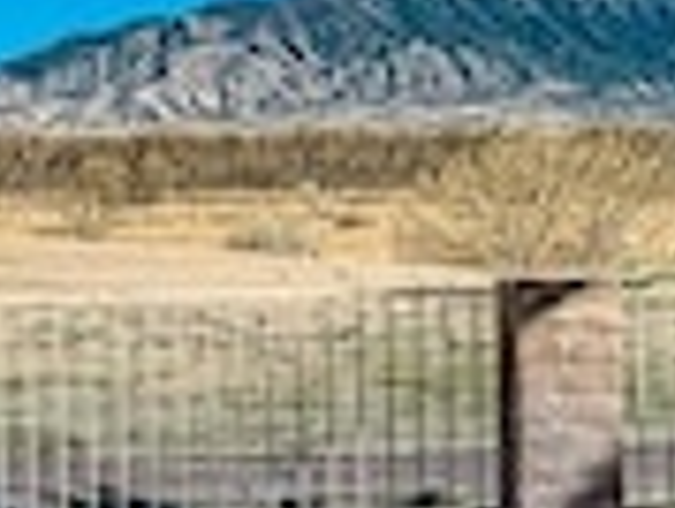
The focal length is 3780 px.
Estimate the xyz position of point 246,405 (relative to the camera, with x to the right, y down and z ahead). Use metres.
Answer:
(-0.57, 0.94, 23.42)

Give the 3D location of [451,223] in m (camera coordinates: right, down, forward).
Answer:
(1.05, -0.29, 35.47)

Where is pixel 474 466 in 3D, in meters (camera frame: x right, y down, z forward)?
(0.60, 0.95, 17.01)

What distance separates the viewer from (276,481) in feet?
52.6

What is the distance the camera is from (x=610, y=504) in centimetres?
1072

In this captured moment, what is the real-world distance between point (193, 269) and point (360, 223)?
15692 millimetres

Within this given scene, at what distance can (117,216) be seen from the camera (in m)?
58.3

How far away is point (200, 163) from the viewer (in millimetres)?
76910

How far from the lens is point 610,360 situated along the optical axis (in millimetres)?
10678

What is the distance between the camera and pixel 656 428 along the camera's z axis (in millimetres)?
21663

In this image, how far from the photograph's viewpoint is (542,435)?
10.7 m

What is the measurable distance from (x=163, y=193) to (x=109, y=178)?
311 centimetres

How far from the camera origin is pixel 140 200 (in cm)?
6388

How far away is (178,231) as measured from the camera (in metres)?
52.5
